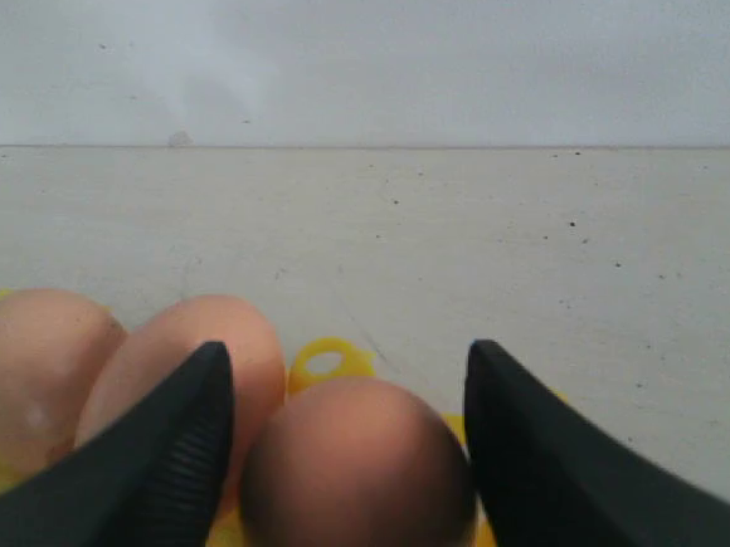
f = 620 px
### Approach-axis distance from fingertips to the orange-brown egg at <156, 348>, please. Report lengths in centimeters. Number only.
1.4

### The orange-brown egg at <156, 348>: left or right of the hand?
left

### How far does the brown egg at <358, 464> sit from the gripper fingertips in centimeters? Number only.
2.6

